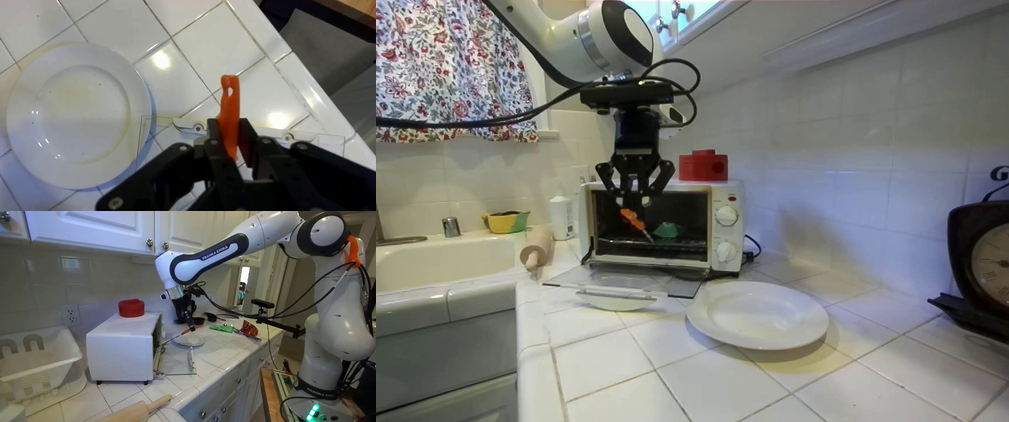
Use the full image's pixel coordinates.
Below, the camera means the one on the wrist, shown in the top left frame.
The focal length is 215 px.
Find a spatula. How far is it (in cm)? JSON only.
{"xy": [230, 102], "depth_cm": 16.0}
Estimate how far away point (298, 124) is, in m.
0.33
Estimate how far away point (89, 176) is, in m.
0.31
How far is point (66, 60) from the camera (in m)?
0.32
